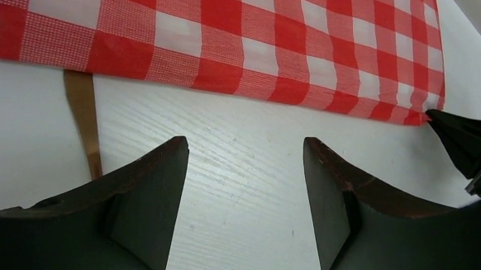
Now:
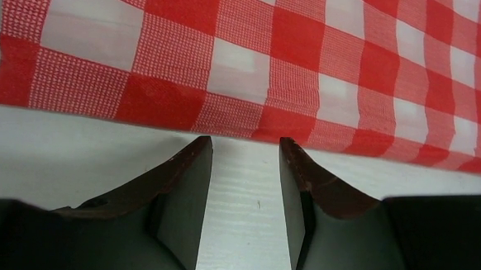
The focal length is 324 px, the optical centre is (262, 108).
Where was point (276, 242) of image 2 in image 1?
[301, 266]
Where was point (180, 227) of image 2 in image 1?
on the gripper
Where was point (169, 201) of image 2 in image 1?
on the gripper
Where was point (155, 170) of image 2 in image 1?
on the gripper
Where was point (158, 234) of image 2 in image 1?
on the gripper
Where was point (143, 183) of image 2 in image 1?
on the gripper
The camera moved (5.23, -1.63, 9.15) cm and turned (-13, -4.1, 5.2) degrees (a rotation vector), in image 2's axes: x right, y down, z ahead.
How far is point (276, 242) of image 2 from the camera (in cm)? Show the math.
Match in image 1: (301, 266)
Lens distortion: small
Corrected for the turn = (301, 266) rotated by (13, 4.1, -5.2) degrees = (331, 179)
Parallax in y = 179 - 242 = -63 px
Pixels from centre = 179 - 108 = 71 px
Depth = (focal length * move down - pixels from centre * move ahead) / parallax = (324 * (-1.63) - 71 * 9.15) / (-63) = (-528.12 - 649.65) / (-63) = -1177.77 / (-63) = 18.7 cm
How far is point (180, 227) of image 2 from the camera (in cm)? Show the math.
Match in image 1: it moves with the camera, so can't triangulate
Depth ~ 9.1 cm
